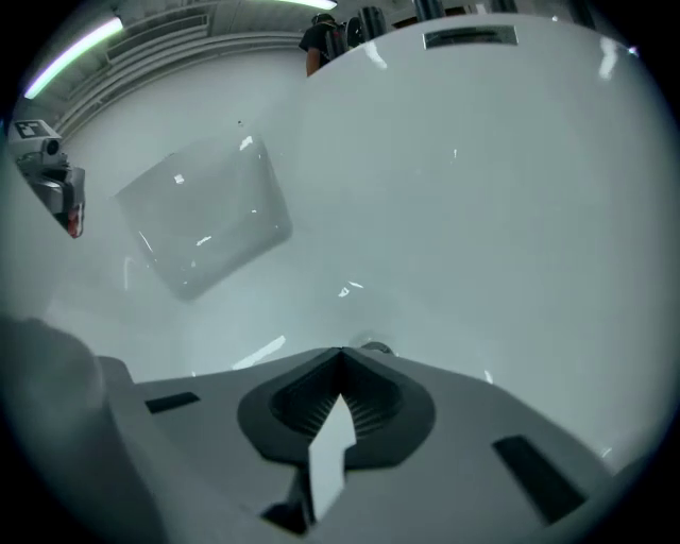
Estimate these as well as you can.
From this vantage point, how far off is the point at <205, 234>?
a) 0.41 m b) 0.19 m
Answer: a
Tell me the distance from the viewpoint to the point at <198, 224>.
a) 0.39 m b) 2.71 m c) 0.75 m d) 1.42 m
Answer: a
What's the camera depth reading for the point at <228, 160>?
a) 0.09 m b) 0.18 m c) 0.39 m
Answer: c
How far from the camera would you say the point at <197, 257> is?
a) 0.40 m b) 0.17 m c) 0.63 m d) 0.26 m
Answer: a
depth from camera for the point at <225, 250>
a) 0.43 m b) 0.92 m c) 1.97 m
Answer: a
depth of the point at <221, 164>
a) 0.38 m b) 0.20 m
Answer: a
